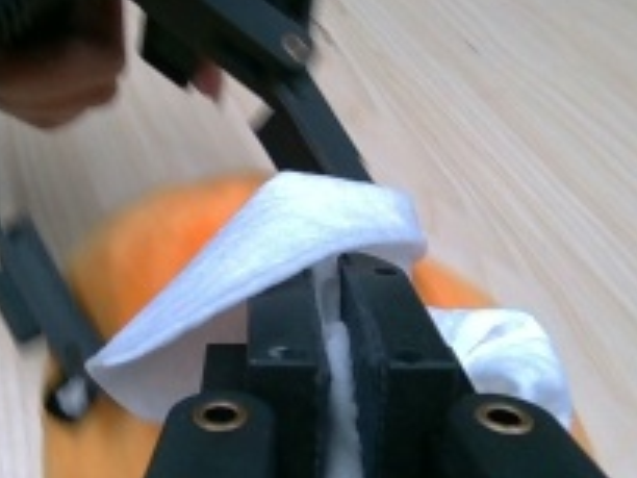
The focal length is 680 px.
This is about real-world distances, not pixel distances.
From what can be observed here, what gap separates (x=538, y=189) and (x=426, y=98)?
7.9cm

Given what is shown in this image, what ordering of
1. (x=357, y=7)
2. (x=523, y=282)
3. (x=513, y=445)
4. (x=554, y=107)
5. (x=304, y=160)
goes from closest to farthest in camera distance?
(x=513, y=445), (x=304, y=160), (x=523, y=282), (x=554, y=107), (x=357, y=7)

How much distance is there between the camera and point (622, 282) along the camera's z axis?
0.296 metres

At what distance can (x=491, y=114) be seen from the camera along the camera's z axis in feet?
1.206

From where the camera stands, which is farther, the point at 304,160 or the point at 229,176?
the point at 229,176

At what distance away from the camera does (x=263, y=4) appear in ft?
0.525

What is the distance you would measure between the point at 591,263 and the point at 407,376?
0.253 meters

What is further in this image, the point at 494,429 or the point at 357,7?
the point at 357,7

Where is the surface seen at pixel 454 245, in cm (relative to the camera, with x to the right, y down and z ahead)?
(5.7, 0.3, 29.6)

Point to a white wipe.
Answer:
(279, 257)

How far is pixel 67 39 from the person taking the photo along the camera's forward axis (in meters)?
0.177

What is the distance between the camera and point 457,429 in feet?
0.222

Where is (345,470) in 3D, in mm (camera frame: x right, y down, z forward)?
(3, 28, 82)

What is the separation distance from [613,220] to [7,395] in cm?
26.8

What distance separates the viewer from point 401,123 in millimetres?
350

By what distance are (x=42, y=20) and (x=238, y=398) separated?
0.143 metres

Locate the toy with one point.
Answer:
[167,248]

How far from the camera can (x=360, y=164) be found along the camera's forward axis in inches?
6.10

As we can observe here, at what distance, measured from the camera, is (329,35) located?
39.8 cm
